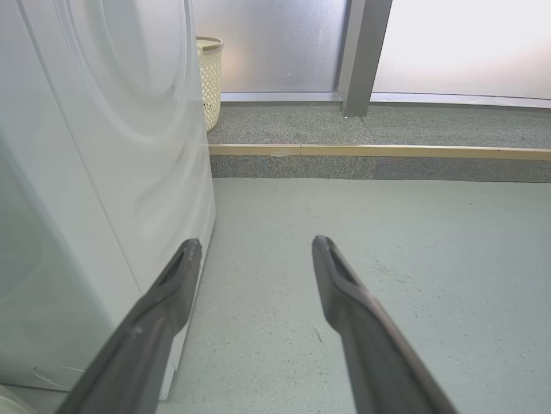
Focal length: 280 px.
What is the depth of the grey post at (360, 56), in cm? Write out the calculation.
Physical size ≈ 12.1 cm
Edge pixels: (342, 54), (379, 59)
Size in the image = √((379 − 342)² + (59 − 54)²) = 37 px
Distance = focal length × physical size ÷ size in the image = 280 × 12.1 ÷ 37 = 91.6 cm
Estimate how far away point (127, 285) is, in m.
0.294
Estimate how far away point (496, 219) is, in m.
0.775
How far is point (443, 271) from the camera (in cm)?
63.5
